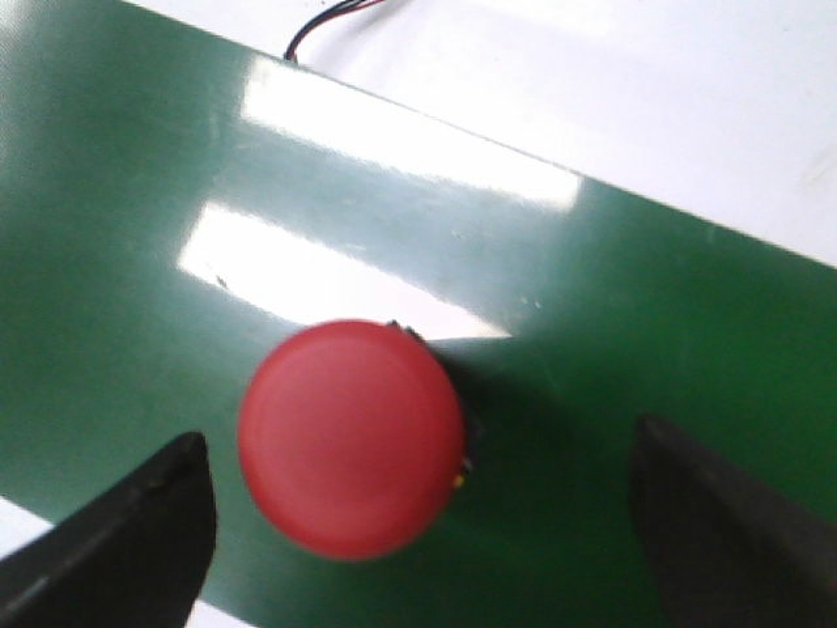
jaw tip to the red button distance:
2.0 cm.
